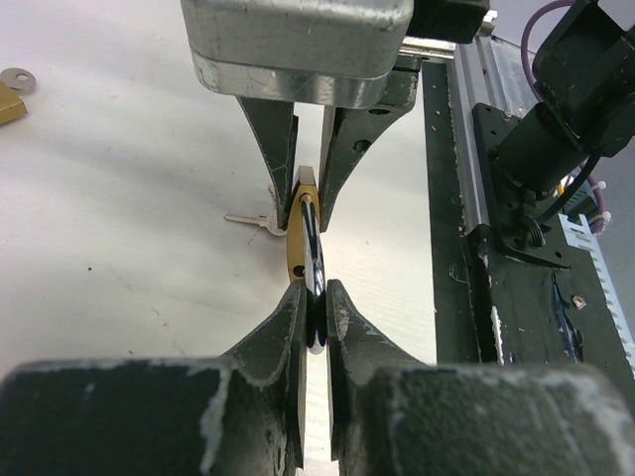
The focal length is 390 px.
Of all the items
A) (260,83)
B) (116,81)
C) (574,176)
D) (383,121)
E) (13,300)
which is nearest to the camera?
(260,83)

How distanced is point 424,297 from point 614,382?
14.8cm

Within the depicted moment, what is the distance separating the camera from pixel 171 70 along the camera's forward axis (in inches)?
12.24

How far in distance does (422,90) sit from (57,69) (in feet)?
1.10

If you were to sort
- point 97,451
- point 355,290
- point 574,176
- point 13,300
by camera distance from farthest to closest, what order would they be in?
point 574,176 > point 355,290 > point 13,300 > point 97,451

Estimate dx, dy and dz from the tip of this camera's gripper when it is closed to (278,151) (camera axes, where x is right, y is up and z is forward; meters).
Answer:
(-0.018, 0.057, 0.022)

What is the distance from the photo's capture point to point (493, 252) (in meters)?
0.31

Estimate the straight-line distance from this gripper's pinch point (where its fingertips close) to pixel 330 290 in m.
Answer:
0.02

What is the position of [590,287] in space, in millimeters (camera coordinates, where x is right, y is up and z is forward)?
(219, -41, 315)

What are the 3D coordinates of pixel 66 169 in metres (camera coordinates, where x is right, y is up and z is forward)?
(-0.157, 0.042, 0.235)

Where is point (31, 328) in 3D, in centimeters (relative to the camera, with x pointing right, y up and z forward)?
(-13.9, -4.4, 18.2)

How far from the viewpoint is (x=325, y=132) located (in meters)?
0.18

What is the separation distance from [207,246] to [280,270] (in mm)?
46

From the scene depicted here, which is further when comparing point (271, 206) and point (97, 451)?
point (271, 206)

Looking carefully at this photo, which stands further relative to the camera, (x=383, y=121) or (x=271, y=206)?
(x=271, y=206)

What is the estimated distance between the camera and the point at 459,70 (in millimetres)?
477

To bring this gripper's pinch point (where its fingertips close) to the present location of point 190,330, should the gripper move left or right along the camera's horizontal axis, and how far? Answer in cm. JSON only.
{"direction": "left", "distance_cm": 6.9}

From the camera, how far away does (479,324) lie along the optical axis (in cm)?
28.2

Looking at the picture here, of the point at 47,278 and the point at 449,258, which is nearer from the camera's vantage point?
the point at 47,278

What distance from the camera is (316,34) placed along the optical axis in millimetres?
68

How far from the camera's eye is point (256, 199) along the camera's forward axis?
266 millimetres

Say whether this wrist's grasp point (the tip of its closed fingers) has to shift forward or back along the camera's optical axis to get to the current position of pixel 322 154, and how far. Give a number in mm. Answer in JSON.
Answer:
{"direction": "forward", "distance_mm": 41}

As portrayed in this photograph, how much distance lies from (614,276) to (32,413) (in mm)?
416

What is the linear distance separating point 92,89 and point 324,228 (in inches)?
7.93

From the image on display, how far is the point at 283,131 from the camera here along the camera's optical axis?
0.16 metres

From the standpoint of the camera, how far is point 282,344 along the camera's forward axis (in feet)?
0.28

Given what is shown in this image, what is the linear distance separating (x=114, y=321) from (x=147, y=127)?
0.14 metres
